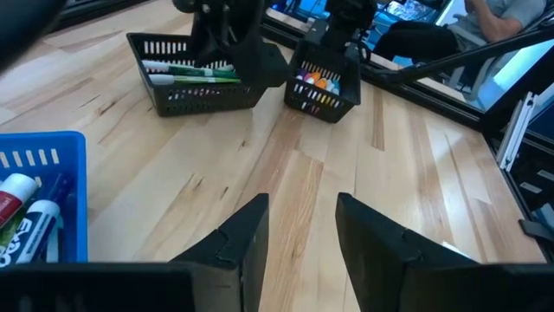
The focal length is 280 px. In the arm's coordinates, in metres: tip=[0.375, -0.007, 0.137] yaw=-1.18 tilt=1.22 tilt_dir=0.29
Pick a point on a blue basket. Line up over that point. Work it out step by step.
Blue basket: pixel (43, 154)
Spot straight below the gripper: below the picture
Gap right in the picture ~ -0.165 m
Gap up in the picture ~ 0.086 m
Picture right, in the arm's axes = (cos(yaw), sin(yaw)) = (cos(-1.18), sin(-1.18)) = (0.381, -0.925)
Picture up, in the arm's axes = (-sin(yaw), cos(yaw)) = (0.925, 0.381)
Move = gap right * picture right + gap up * picture up = -0.165 * (0.381, -0.925) + 0.086 * (0.925, 0.381) = (0.017, 0.185) m
New position = tip + move = (0.375, -0.007) + (0.017, 0.185) = (0.392, 0.178) m
Length of the move = sqrt(0.017**2 + 0.185**2) = 0.186 m
Already lined up (within 0.02 m)? 0.186 >= 0.02, so no
